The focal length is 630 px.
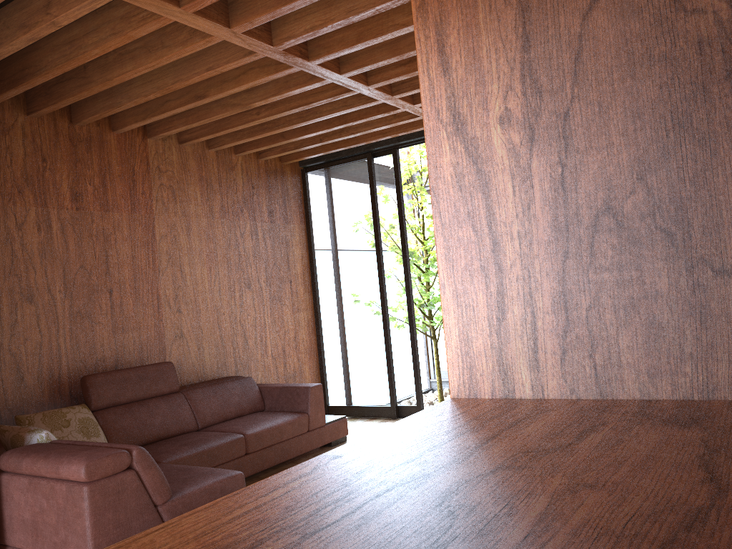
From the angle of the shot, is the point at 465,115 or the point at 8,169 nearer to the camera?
the point at 465,115

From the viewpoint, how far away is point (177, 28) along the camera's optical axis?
2.99m

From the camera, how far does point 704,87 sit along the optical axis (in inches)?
26.2

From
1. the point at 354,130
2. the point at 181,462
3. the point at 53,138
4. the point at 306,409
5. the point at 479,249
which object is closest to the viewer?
the point at 479,249

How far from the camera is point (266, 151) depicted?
17.4 feet

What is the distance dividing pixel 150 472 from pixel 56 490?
34 centimetres

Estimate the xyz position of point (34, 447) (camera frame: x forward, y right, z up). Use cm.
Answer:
(264, -142, -71)

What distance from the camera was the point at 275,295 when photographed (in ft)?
17.6

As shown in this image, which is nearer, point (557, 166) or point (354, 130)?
point (557, 166)

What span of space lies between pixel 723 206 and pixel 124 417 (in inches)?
144

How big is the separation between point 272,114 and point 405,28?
1.43 meters

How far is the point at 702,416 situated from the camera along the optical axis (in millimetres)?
602

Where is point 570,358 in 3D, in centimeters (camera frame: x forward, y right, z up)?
(75, 23, -10)

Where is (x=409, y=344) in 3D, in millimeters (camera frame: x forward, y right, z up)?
(5322, 282, -561)

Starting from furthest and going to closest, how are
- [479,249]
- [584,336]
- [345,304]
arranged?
[345,304] > [479,249] > [584,336]

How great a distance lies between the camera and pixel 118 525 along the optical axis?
2.40 meters

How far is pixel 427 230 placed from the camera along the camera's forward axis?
6251 mm

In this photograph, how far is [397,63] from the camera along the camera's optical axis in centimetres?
364

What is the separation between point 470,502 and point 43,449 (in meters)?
2.63

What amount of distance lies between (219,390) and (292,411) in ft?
1.72

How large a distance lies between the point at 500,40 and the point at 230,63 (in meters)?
2.70

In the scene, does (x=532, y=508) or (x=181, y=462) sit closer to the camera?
(x=532, y=508)

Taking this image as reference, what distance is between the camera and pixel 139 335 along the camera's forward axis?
420 centimetres
